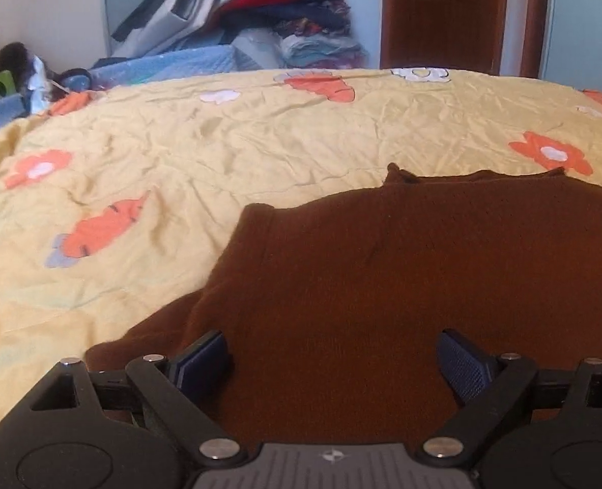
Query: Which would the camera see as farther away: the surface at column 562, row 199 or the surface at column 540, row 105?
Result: surface at column 540, row 105
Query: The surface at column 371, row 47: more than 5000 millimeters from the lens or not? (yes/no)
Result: No
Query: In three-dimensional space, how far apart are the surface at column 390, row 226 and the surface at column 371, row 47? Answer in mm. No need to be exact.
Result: 2365
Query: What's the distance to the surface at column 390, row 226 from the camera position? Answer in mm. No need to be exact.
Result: 224
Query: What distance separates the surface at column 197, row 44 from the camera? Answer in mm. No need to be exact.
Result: 1619
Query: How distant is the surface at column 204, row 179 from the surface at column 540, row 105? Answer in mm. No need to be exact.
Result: 498
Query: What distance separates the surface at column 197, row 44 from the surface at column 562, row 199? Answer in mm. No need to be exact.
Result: 1810
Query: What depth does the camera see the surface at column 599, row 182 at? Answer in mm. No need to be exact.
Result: 287
